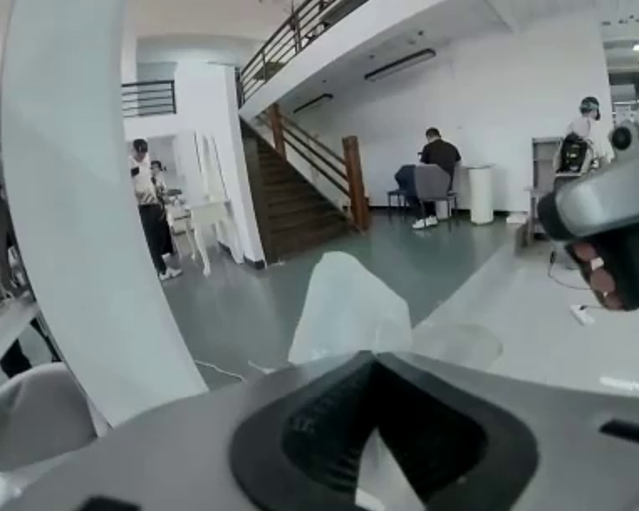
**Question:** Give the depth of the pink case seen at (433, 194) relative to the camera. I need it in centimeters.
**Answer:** Not in frame.

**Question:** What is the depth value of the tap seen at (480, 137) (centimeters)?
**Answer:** No tap in view.

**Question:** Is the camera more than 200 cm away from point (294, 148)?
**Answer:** Yes.

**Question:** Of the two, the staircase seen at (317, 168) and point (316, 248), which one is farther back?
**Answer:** The staircase seen at (317, 168).

